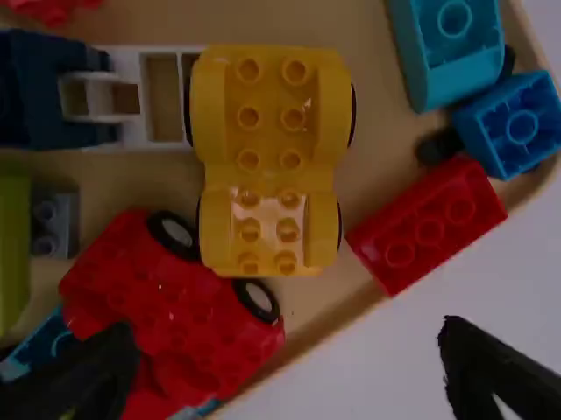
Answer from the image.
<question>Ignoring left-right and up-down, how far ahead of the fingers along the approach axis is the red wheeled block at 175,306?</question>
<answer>4.4cm</answer>
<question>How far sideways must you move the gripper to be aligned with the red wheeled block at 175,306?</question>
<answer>4.9cm left</answer>
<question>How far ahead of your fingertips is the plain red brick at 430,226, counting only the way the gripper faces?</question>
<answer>6.6cm</answer>
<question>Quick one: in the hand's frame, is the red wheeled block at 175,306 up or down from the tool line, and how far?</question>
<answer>2.8cm down</answer>
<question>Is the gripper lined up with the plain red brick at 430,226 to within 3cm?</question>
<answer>nope</answer>
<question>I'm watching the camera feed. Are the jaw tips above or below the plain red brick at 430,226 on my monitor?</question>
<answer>below</answer>
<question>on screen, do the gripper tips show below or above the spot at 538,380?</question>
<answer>above</answer>
